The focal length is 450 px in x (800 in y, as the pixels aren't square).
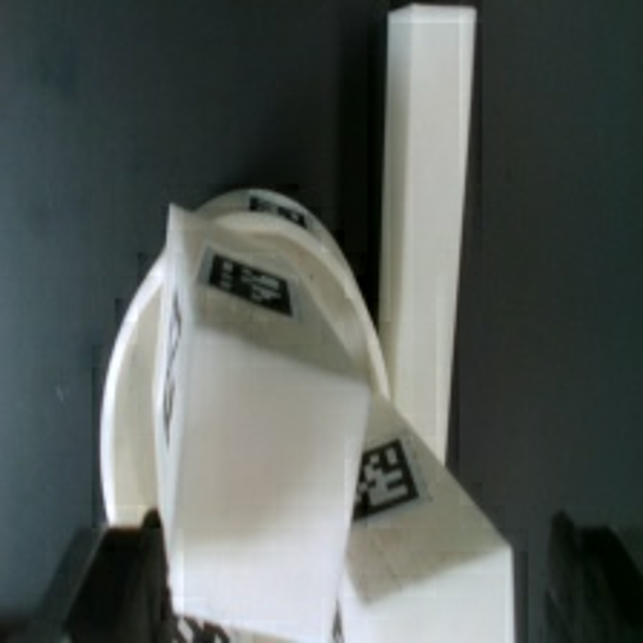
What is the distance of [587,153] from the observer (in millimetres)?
188

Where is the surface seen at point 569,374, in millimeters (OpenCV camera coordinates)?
(110, 15, 205)

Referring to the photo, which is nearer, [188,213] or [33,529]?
[188,213]

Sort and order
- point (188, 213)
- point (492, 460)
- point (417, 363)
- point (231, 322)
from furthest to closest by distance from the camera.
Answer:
point (492, 460)
point (417, 363)
point (188, 213)
point (231, 322)

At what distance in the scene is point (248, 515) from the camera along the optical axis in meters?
0.09

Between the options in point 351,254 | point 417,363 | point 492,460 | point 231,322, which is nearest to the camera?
point 231,322

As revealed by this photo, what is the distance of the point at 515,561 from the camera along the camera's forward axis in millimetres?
222

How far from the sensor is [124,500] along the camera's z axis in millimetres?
159

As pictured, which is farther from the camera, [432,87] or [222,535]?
[432,87]

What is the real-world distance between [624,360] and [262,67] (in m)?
0.18

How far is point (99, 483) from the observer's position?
0.18 metres

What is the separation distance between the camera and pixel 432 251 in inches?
6.08

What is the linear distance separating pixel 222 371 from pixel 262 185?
3.70 inches

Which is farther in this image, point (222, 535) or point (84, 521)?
point (84, 521)

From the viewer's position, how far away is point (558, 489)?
0.706ft

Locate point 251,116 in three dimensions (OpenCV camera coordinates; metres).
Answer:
(-0.028, -0.042, 0.169)

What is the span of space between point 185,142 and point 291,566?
0.11 meters

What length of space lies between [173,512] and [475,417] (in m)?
0.15

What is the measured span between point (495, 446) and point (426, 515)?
0.10m

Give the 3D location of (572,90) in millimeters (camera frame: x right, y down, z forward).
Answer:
(99, -51, 183)

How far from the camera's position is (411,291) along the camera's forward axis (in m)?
0.16

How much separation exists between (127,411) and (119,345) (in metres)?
0.02

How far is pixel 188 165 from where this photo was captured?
0.555 ft
